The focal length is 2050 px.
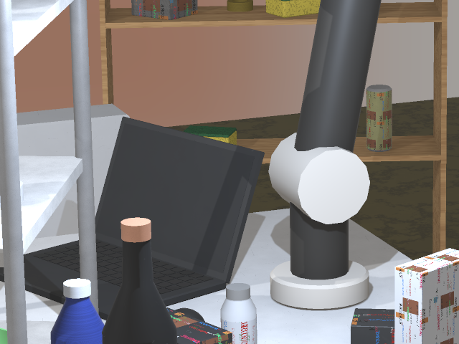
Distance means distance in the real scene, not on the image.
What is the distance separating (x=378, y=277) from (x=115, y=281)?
0.363 meters

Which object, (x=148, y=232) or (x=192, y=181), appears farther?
(x=192, y=181)

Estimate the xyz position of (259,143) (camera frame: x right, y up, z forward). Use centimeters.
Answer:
(6.3, 6.0, 436.9)

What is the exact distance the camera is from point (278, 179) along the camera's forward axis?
2722 millimetres

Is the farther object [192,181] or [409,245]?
[409,245]

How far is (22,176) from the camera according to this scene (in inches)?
97.76

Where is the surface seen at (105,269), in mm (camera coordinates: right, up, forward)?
(-172, -136, 2852)

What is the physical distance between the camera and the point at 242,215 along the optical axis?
9.179 feet

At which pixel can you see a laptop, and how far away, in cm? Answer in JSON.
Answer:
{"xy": [179, 206], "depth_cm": 288.8}

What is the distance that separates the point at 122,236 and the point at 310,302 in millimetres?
693

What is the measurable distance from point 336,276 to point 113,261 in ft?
1.144

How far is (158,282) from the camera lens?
9.158 feet

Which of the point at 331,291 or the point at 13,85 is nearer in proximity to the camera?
the point at 13,85

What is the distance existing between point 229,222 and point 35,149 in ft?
3.365

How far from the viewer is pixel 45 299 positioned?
2771 mm

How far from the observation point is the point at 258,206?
6.062m

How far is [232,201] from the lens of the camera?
2816mm

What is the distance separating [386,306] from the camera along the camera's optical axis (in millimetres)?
2716
